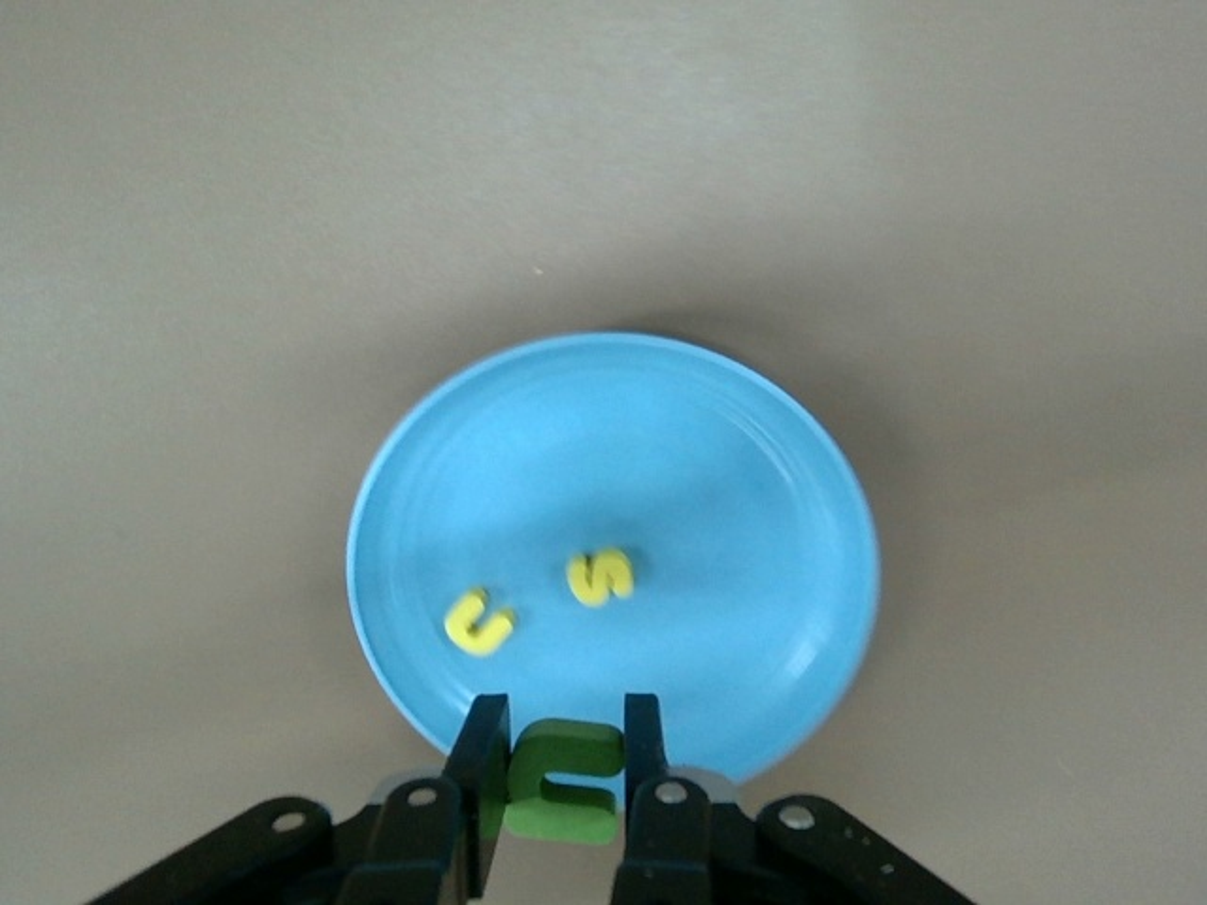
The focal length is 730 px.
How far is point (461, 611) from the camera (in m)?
0.29
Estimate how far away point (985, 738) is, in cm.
32.0
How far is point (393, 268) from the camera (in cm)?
26.2
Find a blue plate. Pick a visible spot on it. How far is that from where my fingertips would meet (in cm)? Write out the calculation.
Where the fingertips would meet: at (563, 737), depth ≈ 16.4 cm
Blue plate: at (651, 447), depth ≈ 27.6 cm
Forward = object depth − fingertip depth = 27.6 − 16.4 = 11.2 cm
Right of the fingertips ≈ 2.6 cm
Down from the fingertips ≈ -6.7 cm
Distance = √(forward² + right² + down²) = √(11.2² + 2.6² + (-6.7)²) = 13.3 cm
